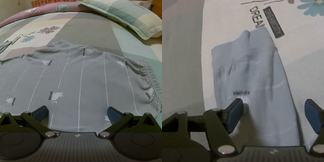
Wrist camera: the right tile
Q1. hey which is further back, point (x=171, y=58) or point (x=189, y=108)
A1. point (x=171, y=58)

Q2. how far between point (x=257, y=112) and point (x=237, y=84)
Roughly is fine.
A2. ~0.05 m

Q3. Give me the depth of point (x=232, y=87). Roughly is fine.
A3. ~0.21 m

